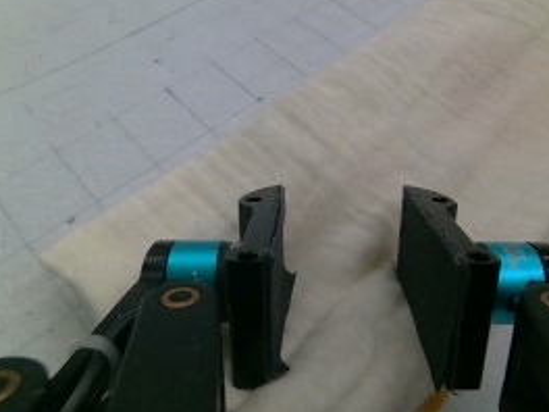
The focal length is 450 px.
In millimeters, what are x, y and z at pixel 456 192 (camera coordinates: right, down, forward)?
(47, -3, 114)

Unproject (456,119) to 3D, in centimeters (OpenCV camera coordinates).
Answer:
(5.5, -2.6, 13.3)

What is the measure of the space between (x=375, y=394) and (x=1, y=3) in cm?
19.4

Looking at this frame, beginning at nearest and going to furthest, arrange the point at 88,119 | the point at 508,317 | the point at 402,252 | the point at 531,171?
the point at 508,317 → the point at 402,252 → the point at 531,171 → the point at 88,119

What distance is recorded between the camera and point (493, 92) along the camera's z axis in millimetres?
144

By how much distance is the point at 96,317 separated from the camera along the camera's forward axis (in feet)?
0.302

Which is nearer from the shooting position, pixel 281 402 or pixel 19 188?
pixel 281 402

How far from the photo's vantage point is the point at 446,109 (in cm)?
13.6

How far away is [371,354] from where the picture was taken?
0.087m

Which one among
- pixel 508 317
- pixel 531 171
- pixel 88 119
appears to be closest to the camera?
pixel 508 317

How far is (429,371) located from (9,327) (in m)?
0.095

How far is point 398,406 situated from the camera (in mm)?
83

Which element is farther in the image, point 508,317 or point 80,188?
point 80,188

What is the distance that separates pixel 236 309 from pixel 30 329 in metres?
0.064

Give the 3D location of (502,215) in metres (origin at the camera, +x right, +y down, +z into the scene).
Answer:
(0.055, 0.002, 0.106)

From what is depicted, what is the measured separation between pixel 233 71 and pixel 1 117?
0.249ft

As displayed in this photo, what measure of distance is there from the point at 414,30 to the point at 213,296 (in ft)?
0.439

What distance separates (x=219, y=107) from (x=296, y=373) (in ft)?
0.306

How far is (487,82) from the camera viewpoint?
5.76 inches

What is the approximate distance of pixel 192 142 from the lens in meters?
0.141

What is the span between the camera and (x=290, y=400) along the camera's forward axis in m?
0.082

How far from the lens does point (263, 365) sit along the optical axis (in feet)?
0.251

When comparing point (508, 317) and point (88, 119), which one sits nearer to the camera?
point (508, 317)
